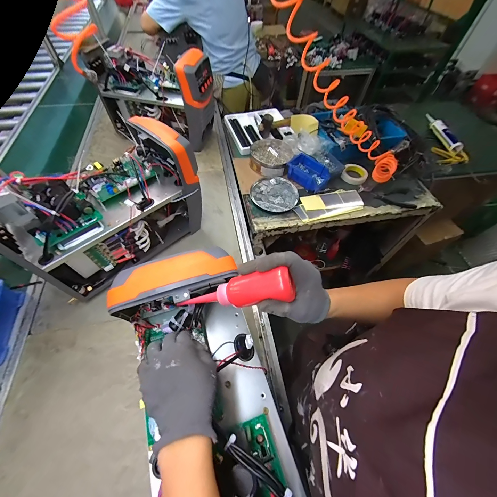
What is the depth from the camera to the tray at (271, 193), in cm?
88.9
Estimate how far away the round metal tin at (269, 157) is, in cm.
98.3
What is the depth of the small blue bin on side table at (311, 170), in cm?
91.3
